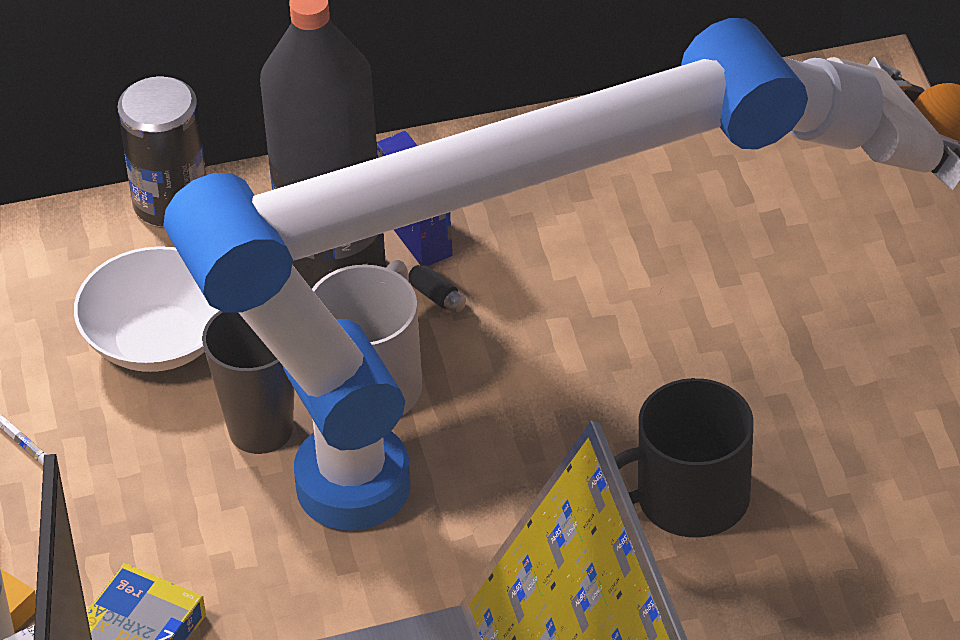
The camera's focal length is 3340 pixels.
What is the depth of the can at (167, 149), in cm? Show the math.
Actual span ≈ 6.5 cm
Opposite edges: (125, 156), (202, 145)
Span in the image = √((202 − 125)² + (156 − 145)²) = 78 px
Distance = focal length × actual span / span in the image = 3340 × 6.5 / 78 = 278.3 cm
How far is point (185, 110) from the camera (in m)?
2.778
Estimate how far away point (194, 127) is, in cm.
279.3
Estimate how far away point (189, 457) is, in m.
2.682
